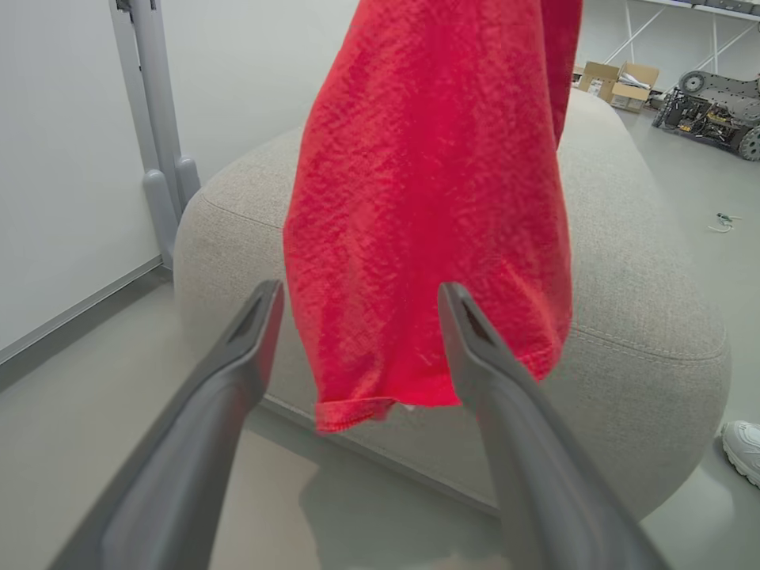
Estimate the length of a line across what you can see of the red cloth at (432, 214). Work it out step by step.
Real size: about 14.1 cm
Endpoints: (289, 210), (565, 219)
Size in the image = sqrt((565 - 289)^2 + (219 - 210)^2) = 276 px
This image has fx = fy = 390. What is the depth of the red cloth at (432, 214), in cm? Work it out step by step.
Distance from the camera = focal length * real size / size in the image = 390 * 14.1 / 276 = 19.9 cm
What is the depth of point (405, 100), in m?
0.182
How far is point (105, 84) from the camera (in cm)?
51.6
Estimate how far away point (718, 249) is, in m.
1.082
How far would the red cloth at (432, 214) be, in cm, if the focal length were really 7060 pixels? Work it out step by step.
Distance from the camera = focal length * real size / size in the image = 7060 * 14.1 / 276 = 360.7 cm
